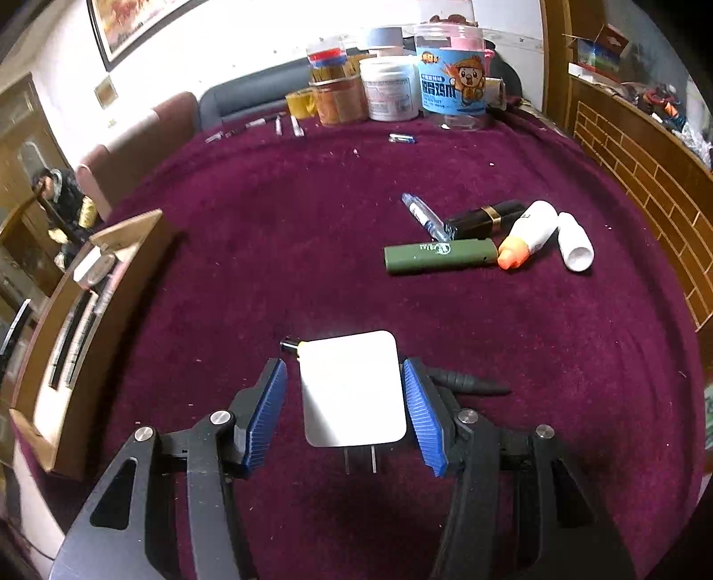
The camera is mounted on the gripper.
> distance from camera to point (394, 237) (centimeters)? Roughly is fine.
about 20 cm
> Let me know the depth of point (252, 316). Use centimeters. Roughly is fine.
about 18 cm
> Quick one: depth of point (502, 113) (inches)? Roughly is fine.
about 11 in
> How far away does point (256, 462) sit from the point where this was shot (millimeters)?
about 68 mm
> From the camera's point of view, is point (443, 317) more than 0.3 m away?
no
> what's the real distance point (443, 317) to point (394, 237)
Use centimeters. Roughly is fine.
about 8 cm
